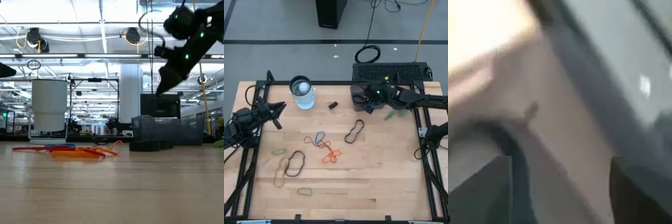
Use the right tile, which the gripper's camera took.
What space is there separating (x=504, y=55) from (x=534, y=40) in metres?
0.018

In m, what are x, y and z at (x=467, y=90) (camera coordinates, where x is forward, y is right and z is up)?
(0.207, -0.048, 0.011)

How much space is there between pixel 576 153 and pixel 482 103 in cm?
7.7

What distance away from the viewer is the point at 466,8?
11.62 inches

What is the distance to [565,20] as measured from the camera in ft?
0.999

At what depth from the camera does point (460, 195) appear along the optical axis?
7.9 centimetres

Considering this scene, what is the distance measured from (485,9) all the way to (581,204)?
15.7 centimetres

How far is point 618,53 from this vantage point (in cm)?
153.8

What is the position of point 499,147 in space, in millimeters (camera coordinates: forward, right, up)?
(261, -40, -23)

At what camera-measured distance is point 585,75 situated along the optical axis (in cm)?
28.0

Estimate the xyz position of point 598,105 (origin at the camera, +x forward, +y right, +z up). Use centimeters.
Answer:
(29.9, 2.6, 0.5)

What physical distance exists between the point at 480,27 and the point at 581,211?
148 mm

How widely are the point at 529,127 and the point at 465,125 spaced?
4.6cm

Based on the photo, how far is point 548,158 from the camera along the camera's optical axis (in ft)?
0.898

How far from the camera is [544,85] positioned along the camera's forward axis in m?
0.263

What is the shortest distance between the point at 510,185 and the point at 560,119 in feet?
0.629

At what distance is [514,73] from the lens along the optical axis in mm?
232

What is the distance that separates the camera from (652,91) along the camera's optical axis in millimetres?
1531
